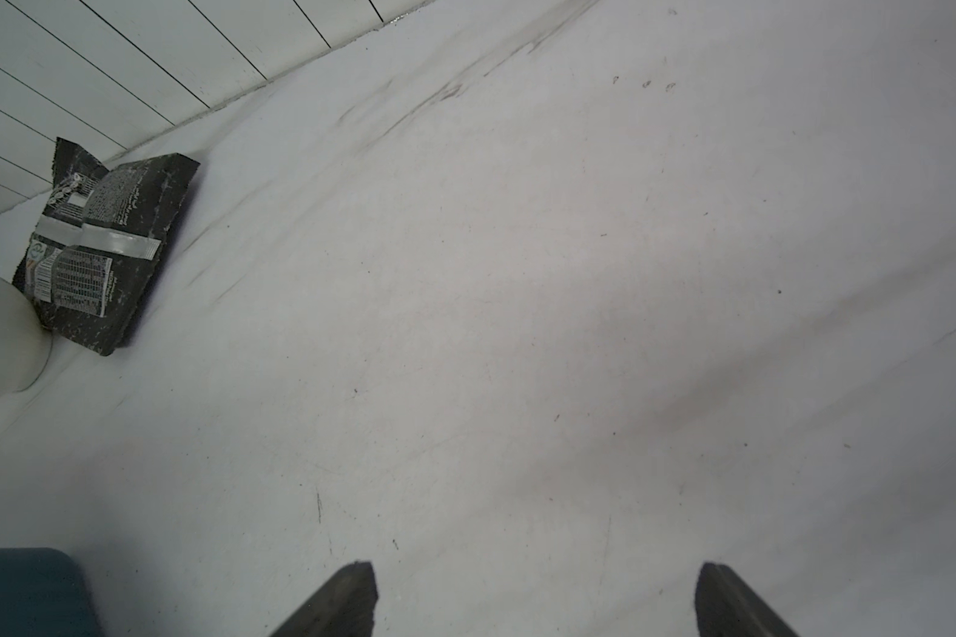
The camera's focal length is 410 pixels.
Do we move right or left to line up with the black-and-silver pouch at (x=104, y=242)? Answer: Left
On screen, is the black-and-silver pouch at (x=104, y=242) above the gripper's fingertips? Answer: Yes
